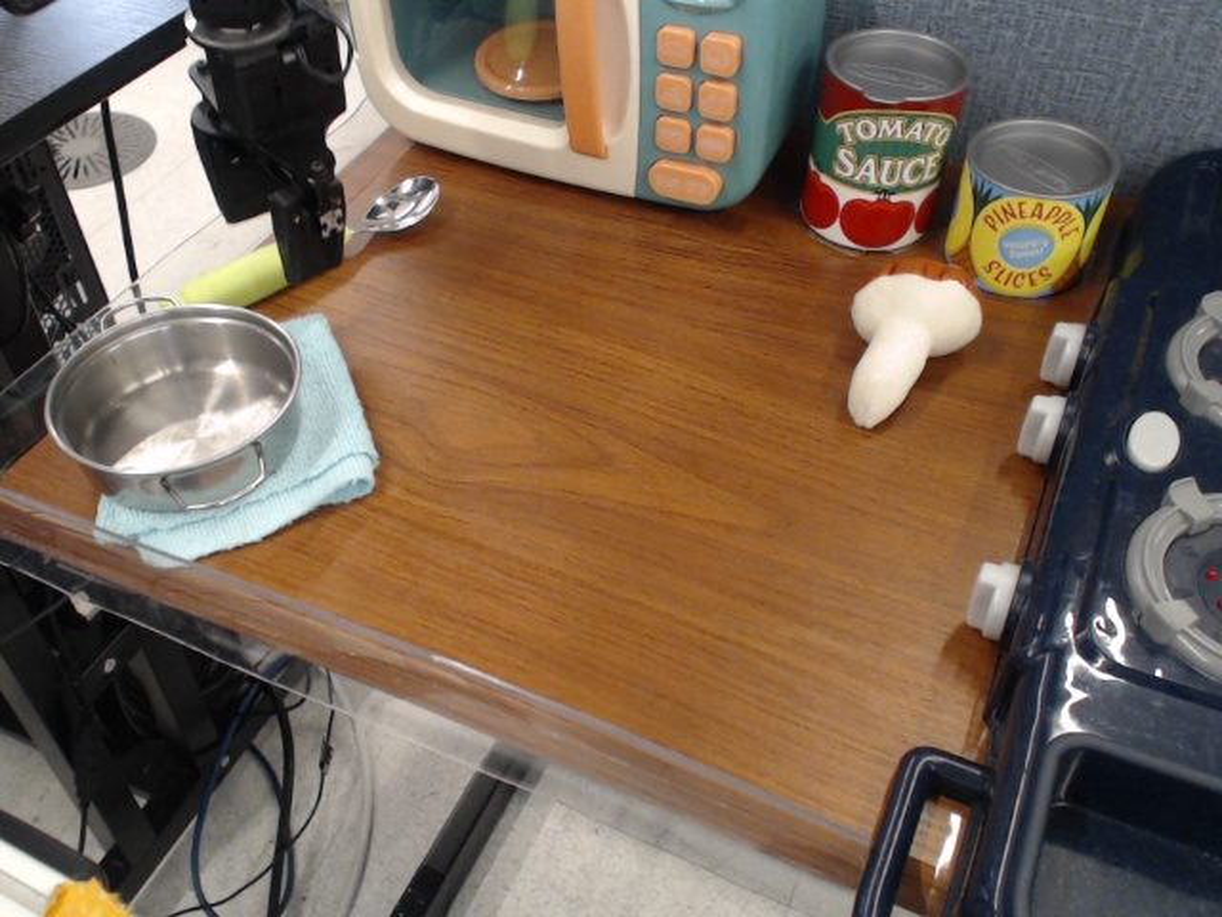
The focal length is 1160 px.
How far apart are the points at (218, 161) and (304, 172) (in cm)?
7.6
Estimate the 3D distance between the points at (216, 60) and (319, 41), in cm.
4.1
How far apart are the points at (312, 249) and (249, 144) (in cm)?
5.2
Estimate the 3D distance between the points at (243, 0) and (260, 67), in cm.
2.7
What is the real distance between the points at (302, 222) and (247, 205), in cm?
7.7
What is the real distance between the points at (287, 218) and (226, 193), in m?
0.073
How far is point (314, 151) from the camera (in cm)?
47.2
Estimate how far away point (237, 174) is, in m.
0.527
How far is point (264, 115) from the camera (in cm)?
46.7
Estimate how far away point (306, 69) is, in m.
0.467
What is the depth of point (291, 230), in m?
0.480
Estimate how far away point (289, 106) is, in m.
0.473
